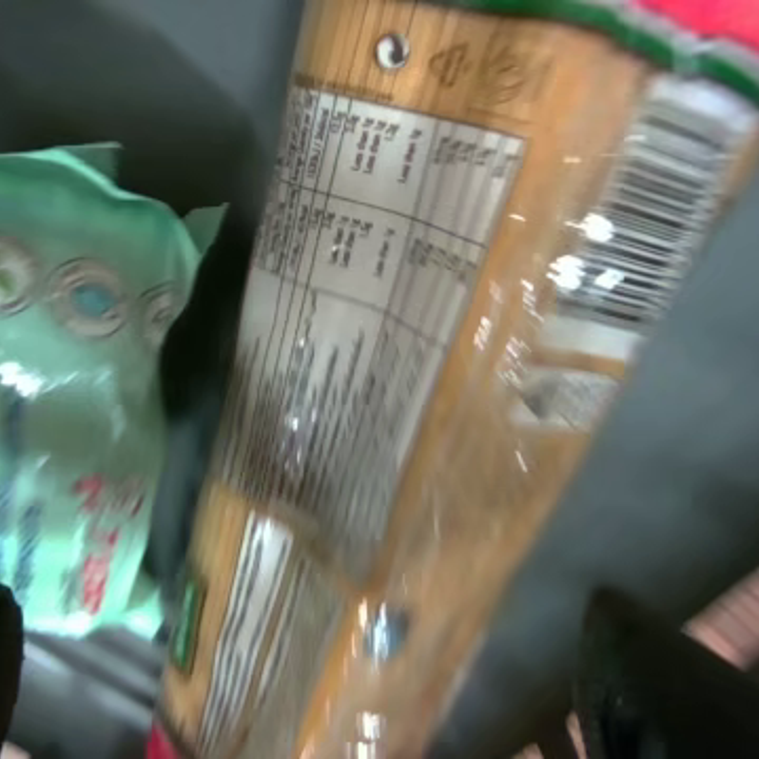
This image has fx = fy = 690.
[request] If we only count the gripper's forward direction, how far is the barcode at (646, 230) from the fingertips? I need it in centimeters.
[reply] About 3.7cm, forward only.
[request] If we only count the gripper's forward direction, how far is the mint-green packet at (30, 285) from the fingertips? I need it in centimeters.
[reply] About 4.1cm, forward only.
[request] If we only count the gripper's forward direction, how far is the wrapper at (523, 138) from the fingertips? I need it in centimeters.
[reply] About 3.6cm, forward only.
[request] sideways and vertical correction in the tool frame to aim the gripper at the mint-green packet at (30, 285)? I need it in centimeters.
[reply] Move 4.3cm left and 3.5cm up.
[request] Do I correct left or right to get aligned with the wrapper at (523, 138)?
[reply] Right!
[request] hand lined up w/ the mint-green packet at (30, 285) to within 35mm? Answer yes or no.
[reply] no
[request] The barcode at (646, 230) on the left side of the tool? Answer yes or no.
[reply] no
